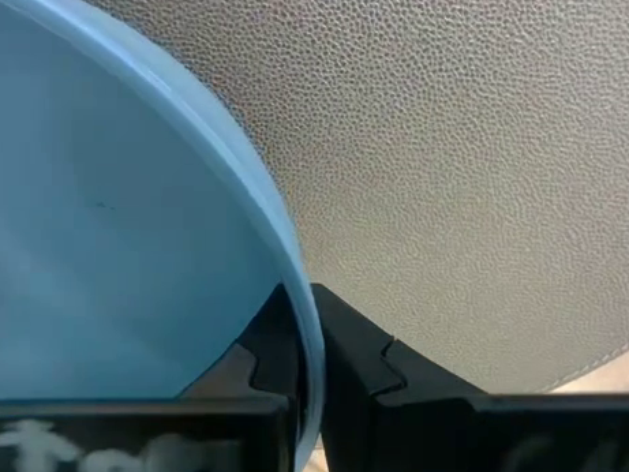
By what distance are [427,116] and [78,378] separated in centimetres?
13.7

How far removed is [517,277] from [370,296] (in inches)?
2.09

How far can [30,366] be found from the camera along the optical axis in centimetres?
13.4

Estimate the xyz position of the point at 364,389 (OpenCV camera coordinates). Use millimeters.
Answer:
(7, 22, 65)

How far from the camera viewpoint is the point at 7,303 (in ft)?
0.421

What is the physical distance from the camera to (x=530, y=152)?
147mm

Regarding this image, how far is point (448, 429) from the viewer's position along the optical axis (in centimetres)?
4.5

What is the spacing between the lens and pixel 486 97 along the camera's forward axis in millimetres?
138

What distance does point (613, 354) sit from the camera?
7.40 inches

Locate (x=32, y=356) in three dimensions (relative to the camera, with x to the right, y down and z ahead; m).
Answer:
(-0.091, 0.039, 0.134)

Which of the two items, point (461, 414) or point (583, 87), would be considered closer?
point (461, 414)

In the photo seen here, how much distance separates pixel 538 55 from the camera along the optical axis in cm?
13.3

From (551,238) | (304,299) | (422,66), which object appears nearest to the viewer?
(304,299)

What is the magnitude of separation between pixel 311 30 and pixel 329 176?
45mm

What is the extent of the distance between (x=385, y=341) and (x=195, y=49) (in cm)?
9.9

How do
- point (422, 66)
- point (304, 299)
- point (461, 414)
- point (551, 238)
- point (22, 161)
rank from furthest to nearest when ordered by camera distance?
1. point (551, 238)
2. point (422, 66)
3. point (22, 161)
4. point (304, 299)
5. point (461, 414)

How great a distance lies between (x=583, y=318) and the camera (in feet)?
0.588

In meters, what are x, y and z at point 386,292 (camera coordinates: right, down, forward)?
(0.026, 0.021, 0.170)

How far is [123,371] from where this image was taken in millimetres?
136

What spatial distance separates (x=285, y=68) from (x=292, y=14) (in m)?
0.015

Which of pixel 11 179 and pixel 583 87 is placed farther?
pixel 583 87

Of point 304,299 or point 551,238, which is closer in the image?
point 304,299
